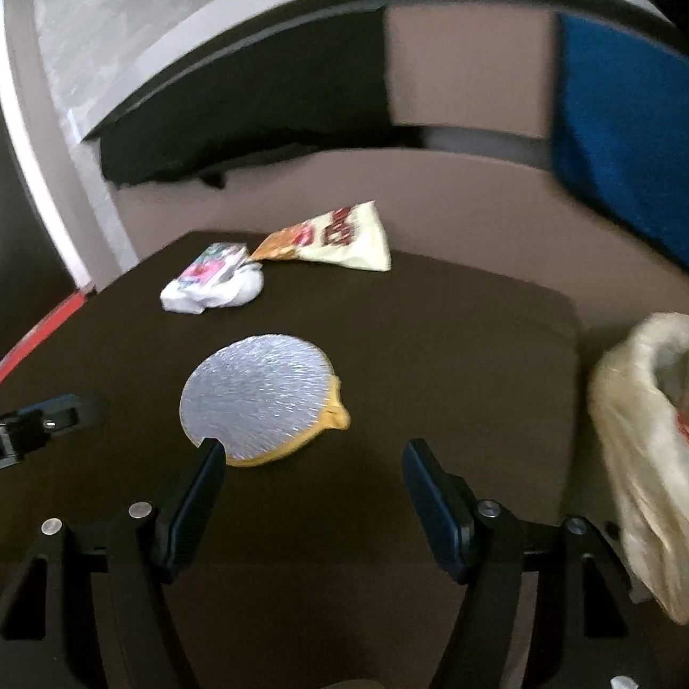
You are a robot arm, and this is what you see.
Q1. Tell me how far into the scene the dark brown cloth at pixel (316,582) sits, measured from the camera. Use a full sentence.
A1. From the lens, the dark brown cloth at pixel (316,582) is about 13 cm away.

Q2. Determine the physical width of the round scrubber. Use a full sentence.
A2. The estimated width of the round scrubber is 10 cm.

Q3. Tell me the distance between the round scrubber at pixel (263,395) and the dark brown cloth at pixel (316,582). Use a full sentence.
A3. The distance from the round scrubber at pixel (263,395) to the dark brown cloth at pixel (316,582) is 12 cm.

